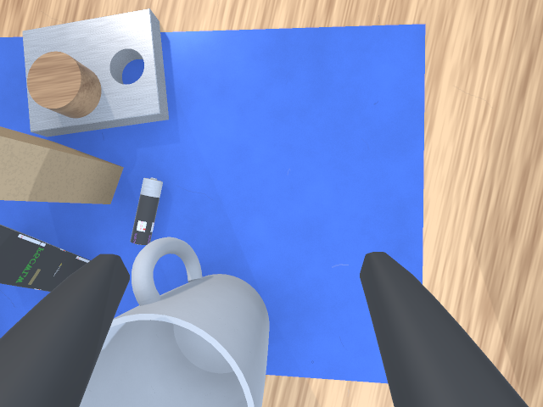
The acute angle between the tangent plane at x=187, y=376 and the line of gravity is 4°.
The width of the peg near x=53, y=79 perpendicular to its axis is 40 mm.
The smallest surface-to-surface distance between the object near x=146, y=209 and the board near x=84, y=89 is 45 mm.
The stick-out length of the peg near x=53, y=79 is 22 mm.
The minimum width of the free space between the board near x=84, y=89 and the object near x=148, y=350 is 98 mm.
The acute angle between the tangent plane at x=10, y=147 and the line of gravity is 0°.
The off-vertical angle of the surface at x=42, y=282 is 0°.
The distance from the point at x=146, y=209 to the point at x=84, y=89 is 94 mm.
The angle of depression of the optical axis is 84°.
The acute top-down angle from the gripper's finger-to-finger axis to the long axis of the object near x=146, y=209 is 78°.
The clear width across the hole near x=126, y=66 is 27 mm.
